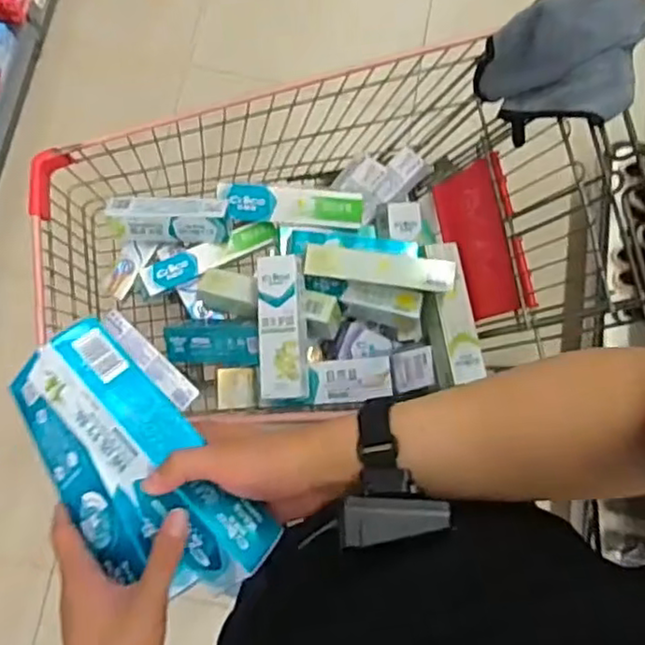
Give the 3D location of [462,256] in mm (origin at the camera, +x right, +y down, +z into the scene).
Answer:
(207, -103, 980)

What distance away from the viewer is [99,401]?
0.461 m

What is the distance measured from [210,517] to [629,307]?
1.091 m

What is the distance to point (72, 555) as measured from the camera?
1.588 feet

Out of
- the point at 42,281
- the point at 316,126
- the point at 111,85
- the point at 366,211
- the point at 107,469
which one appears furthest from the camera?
the point at 111,85

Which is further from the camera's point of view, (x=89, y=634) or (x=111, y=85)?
(x=111, y=85)

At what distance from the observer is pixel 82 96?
144.9 centimetres

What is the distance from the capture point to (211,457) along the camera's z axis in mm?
454

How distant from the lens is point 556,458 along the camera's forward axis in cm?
42.1

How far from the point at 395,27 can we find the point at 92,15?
2.514 feet

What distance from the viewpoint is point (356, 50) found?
156.2cm

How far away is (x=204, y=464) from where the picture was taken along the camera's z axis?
45.2 cm

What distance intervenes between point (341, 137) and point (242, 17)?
85.2 centimetres

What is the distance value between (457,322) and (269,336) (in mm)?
269

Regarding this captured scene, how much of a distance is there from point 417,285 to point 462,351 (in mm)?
118

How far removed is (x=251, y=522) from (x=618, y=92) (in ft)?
1.854

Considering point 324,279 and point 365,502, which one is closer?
point 365,502

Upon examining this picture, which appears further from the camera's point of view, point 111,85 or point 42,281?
point 111,85

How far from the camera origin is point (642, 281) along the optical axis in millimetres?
1448

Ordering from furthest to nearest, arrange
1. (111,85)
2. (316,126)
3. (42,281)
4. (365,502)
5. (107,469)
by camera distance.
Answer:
(111,85), (316,126), (42,281), (107,469), (365,502)

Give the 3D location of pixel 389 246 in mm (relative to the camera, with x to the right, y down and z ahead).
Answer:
(98, -117, 967)

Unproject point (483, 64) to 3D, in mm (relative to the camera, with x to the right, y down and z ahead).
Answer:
(203, -326, 784)

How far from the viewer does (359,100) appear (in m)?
0.853
